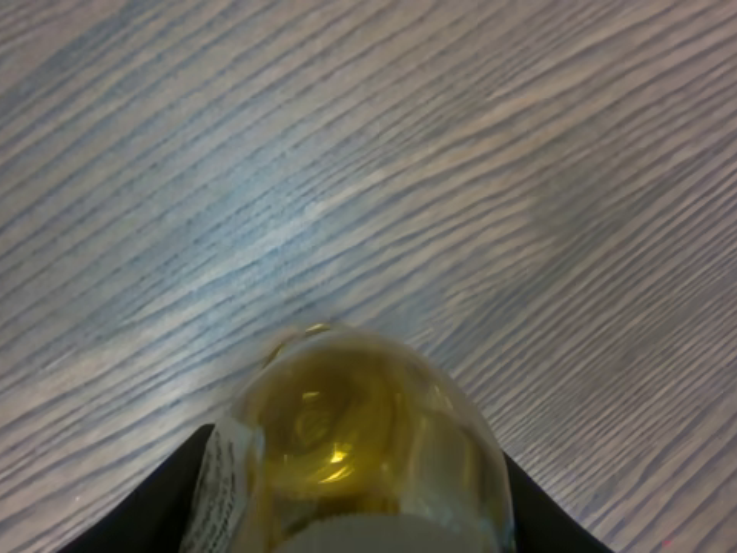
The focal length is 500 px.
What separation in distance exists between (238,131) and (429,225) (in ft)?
0.289

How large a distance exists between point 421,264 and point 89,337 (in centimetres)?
13.5

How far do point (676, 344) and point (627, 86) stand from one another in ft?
0.386

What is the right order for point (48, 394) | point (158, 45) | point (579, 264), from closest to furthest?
point (48, 394) → point (158, 45) → point (579, 264)

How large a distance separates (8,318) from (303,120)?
14.0 centimetres

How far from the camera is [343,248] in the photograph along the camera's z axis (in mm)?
205

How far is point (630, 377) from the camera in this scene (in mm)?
220

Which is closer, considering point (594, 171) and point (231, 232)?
point (231, 232)

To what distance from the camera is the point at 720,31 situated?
9.69 inches

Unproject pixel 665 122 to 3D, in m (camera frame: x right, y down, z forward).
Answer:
(0.135, -0.070, 0.236)

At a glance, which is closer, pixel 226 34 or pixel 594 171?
pixel 226 34

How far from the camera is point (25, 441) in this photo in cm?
17.7

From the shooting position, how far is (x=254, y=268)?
0.198 m

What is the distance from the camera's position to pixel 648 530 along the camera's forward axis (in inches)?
8.45

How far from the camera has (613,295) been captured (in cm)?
22.3

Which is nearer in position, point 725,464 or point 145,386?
point 145,386

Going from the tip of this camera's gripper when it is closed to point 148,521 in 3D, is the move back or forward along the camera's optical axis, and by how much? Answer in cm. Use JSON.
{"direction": "back", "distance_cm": 3.6}

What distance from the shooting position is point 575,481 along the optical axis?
21.1 centimetres

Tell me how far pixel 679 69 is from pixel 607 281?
0.353 feet

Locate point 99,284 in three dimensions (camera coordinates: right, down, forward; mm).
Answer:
(-105, 3, 187)

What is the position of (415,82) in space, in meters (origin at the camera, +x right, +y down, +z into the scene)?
(0.020, -0.084, 0.218)

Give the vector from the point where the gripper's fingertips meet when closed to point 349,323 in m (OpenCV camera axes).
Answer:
(0.000, -0.015, 0.107)

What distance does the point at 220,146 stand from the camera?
7.89 inches

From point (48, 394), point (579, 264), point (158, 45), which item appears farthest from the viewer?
point (579, 264)

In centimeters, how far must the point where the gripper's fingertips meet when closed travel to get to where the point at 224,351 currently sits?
10.9

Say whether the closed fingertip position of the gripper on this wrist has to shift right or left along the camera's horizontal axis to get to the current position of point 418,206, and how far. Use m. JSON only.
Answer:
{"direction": "right", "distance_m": 0.029}

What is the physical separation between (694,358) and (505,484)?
0.196 meters
